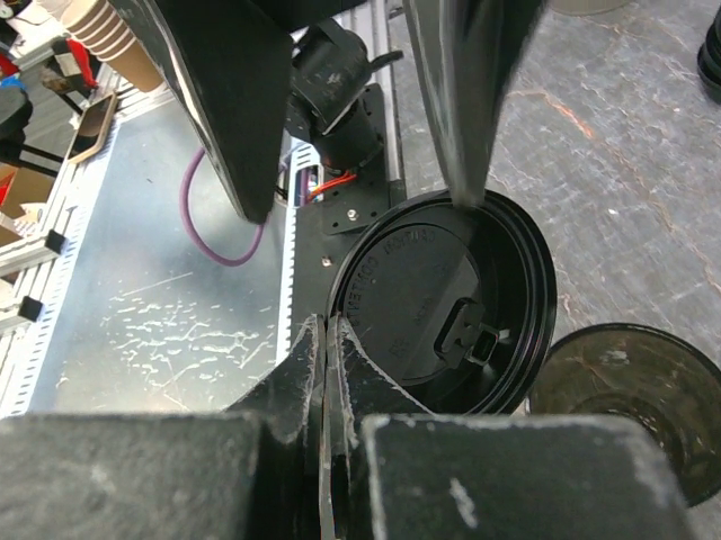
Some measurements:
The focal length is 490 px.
**Question:** Assess if the surface at (192, 205) is at a larger distance from the camera than the surface at (720, 339). Answer yes or no.
**Answer:** yes

**Question:** What distance is there between the surface at (606, 186) and the surface at (669, 134) in m? Leave out the unit.
**Answer:** 0.065

**Question:** The surface at (103, 144) further away than the surface at (711, 273)? Answer yes or no.
**Answer:** yes

**Question:** What's the range from the camera to the surface at (669, 134) in m? Leave out the unit.
**Answer:** 0.400

**Question:** Looking at this photo, what's the depth of the surface at (331, 65) in m? Leave out the unit.
**Answer:** 0.404

**Question:** how far away is the surface at (606, 186) from the camera in this shot
Measure in m. Leave out the unit.
**Answer:** 0.399

**Question:** I want to know how far the surface at (720, 339) is from the surface at (711, 273). Measure in m. Leave out the unit.
**Answer:** 0.047

